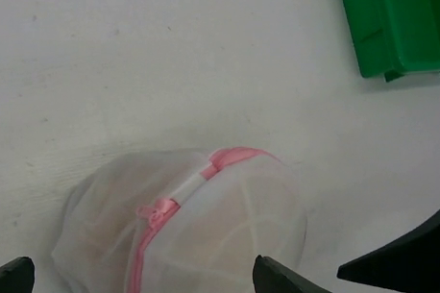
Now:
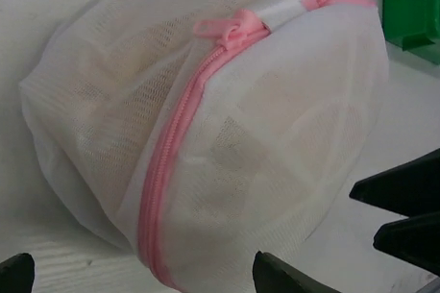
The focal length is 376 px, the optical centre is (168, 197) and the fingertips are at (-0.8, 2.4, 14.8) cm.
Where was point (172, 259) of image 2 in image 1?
out of view
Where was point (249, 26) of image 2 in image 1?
[164, 208]
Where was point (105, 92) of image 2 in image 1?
[98, 252]
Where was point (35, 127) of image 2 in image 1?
[65, 275]
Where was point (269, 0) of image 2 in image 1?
[178, 181]
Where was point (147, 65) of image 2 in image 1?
[119, 230]
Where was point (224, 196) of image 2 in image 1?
out of view
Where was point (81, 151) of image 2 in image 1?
[91, 292]
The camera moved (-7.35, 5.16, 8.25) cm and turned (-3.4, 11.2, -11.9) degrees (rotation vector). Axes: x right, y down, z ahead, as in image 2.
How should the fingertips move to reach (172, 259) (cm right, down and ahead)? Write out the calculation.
Same point in image 1: out of view, so can't triangulate
Depth by eye ≈ 15.4 cm
Right of the camera = (x − centre x) × depth / focal length = (172 − 168) × 15.4 / 376 = 0.2 cm
Down from the camera = (y − centre y) × depth / focal length = (259 − 197) × 15.4 / 376 = 2.5 cm
From the fingertips = (right, down, depth) − fingertips = (0.2, 2.5, 15.4) − (-0.8, 2.4, 14.8) = (1.0, 0.1, 0.6) cm
If I closed now, would that point be between the fingertips? yes
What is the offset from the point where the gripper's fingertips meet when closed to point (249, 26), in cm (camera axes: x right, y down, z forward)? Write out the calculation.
Same point in image 1: (164, 208)
Lens distortion: small
Without the rotation = (164, 208) rotated by (3.4, -11.2, 11.9) degrees = (90, 177)
Parallax in x = 90 − 249 = -159 px
Pixels from centre = 90 − 168 = -78 px
Depth = (focal length × move right − pixels from centre × move ahead) / parallax = (376 × (-7.35) − (-78) × 8.25) / (-159) = (-2763.6 − (-643.5)) / (-159) = -2120.1 / (-159) = 13.3 cm
Right of the camera = (x − centre x) × depth / focal length = (249 − 168) × 13.3 / 376 = 2.9 cm
Down from the camera = (y − centre y) × depth / focal length = (26 − 197) × 13.3 / 376 = -6.0 cm
From the fingertips = (right, down, depth) − fingertips = (2.9, -6.0, 13.3) − (-0.8, 2.4, 14.8) = (3.7, -8.4, -1.5) cm
If I closed now, would that point be between the fingertips? no
